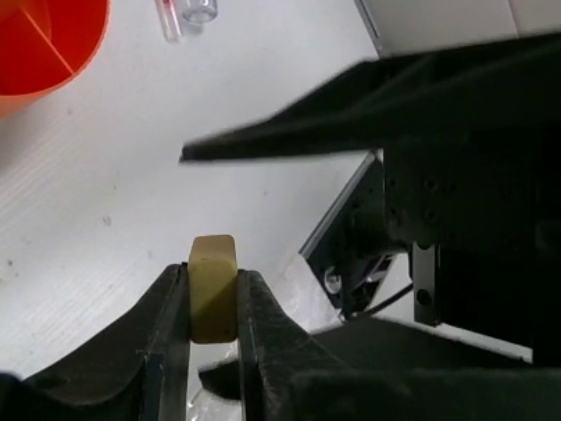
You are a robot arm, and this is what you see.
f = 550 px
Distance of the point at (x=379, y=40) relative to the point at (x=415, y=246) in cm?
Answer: About 64.9 centimeters.
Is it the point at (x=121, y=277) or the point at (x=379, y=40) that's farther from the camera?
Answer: The point at (x=379, y=40).
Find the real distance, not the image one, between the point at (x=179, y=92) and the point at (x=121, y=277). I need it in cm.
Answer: About 16.8 centimeters.
